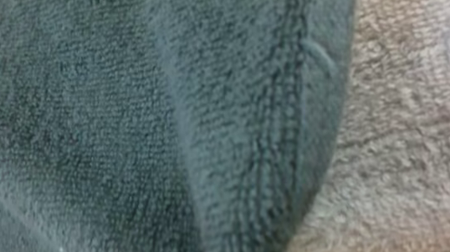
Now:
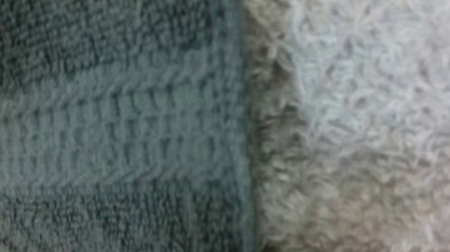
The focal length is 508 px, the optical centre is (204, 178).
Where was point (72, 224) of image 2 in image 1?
out of view
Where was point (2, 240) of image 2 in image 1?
out of view
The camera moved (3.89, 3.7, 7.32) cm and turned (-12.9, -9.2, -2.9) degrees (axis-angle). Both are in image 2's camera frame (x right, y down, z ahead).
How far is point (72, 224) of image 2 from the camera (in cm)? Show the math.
Same point in image 1: out of view, so can't triangulate
Estimated depth ≈ 14.6 cm
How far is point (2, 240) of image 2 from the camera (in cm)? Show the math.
Same point in image 1: out of view, so can't triangulate
Estimated depth ≈ 17.5 cm
